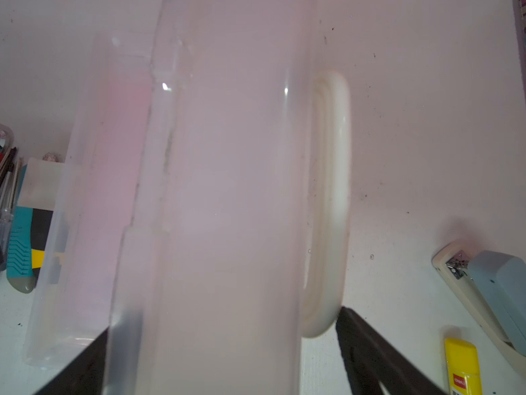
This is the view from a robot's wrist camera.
Looking through the camera, the stapler is about 220 millimeters away.
The distance from the fingertips to the white handle at x=319, y=309 is 36 millimeters.
Measured sideways from the fingers, the position of the stapler is 255 millimeters right.
